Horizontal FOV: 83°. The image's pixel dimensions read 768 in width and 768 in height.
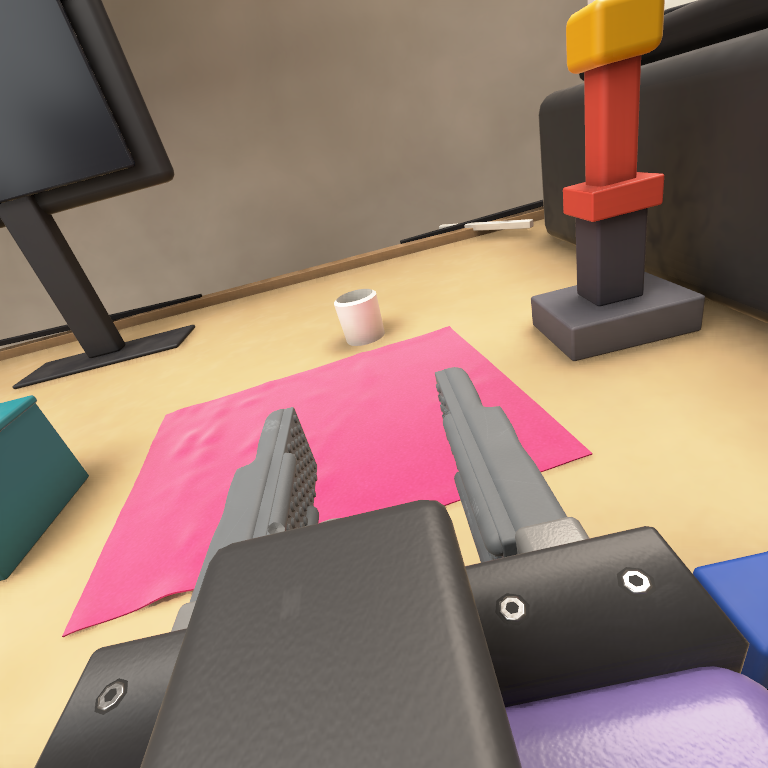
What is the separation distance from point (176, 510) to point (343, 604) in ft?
1.163

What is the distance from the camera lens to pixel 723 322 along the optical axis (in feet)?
1.313

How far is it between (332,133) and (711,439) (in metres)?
1.369

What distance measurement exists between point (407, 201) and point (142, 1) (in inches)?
34.49

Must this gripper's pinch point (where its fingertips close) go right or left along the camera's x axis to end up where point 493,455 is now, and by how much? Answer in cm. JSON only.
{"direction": "right", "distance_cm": 3.0}

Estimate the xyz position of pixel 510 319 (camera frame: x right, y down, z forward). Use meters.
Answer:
(0.151, -0.077, 0.517)

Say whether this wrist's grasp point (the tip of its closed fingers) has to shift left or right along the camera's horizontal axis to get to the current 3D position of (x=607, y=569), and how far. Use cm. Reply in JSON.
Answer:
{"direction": "right", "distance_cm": 3.7}

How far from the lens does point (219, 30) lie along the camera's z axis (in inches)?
46.95

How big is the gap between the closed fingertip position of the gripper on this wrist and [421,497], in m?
0.156

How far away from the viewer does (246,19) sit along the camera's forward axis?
1186 mm

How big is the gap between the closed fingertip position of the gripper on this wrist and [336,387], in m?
0.315

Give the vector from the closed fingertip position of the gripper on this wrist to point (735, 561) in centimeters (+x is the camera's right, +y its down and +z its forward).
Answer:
(15.3, 6.2, 2.6)

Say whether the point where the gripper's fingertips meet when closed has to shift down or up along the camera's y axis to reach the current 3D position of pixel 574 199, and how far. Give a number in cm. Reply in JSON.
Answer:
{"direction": "up", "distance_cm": 17.7}

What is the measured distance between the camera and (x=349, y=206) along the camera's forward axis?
4.684ft

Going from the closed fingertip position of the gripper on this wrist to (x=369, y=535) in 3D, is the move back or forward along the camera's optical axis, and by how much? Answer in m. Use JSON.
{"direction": "back", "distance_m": 0.106}

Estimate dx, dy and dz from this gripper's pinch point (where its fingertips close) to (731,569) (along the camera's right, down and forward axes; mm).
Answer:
(149, 64, 24)

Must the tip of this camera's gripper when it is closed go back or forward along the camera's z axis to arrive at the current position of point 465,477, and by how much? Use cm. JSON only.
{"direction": "back", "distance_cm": 5.4}

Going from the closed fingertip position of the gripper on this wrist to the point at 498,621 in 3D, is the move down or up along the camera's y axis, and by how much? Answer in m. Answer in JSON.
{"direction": "down", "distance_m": 0.020}

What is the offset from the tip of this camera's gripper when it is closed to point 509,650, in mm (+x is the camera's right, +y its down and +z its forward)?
(21, 22, -100)

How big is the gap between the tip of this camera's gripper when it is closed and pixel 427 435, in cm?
20.5
